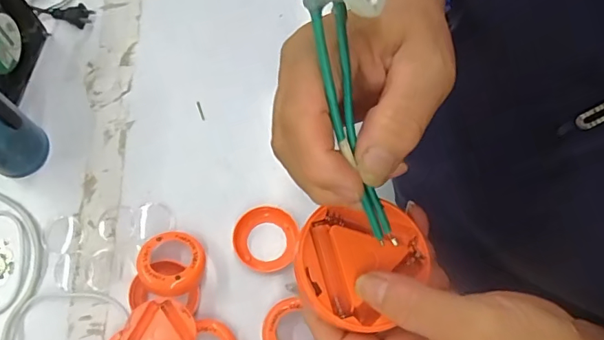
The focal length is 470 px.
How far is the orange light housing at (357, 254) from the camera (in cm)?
23.4
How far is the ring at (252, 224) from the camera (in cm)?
48.1
